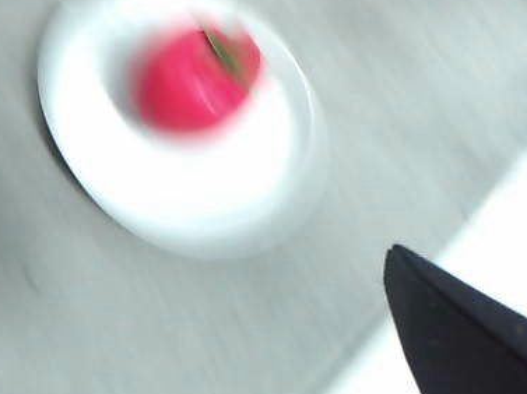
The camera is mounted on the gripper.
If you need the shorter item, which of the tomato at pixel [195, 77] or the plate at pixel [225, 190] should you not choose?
the plate
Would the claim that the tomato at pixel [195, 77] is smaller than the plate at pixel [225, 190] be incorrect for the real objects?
no
